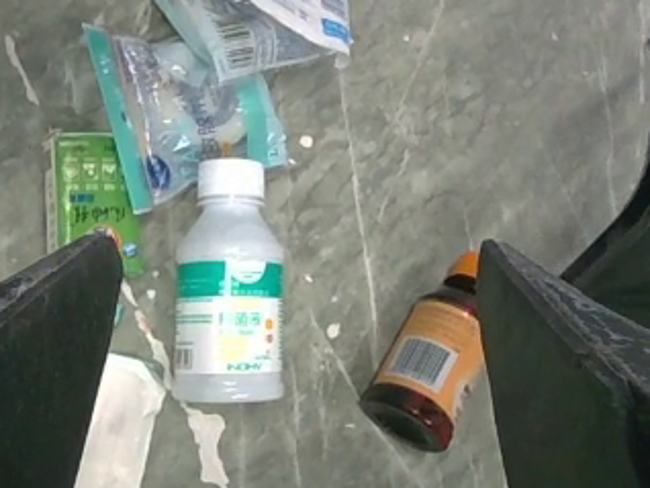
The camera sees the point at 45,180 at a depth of 32.0 centimeters.
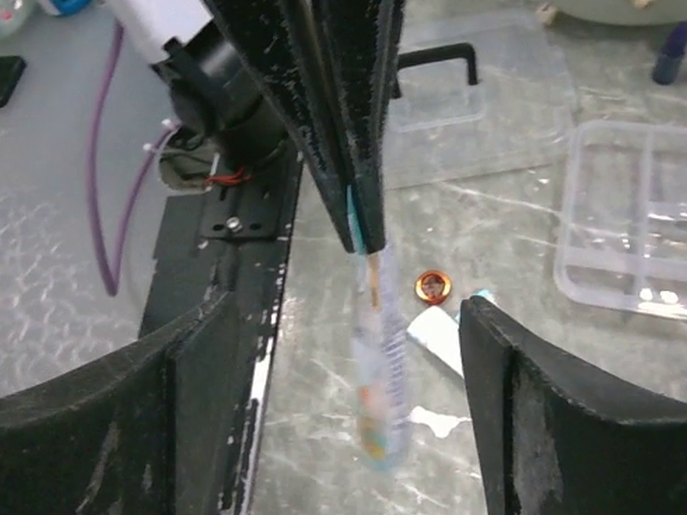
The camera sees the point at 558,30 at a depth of 50.7 centimeters.
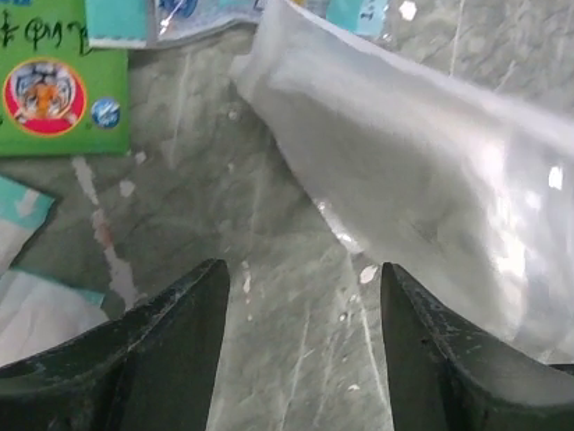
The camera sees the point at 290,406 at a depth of 19.5 centimeters.
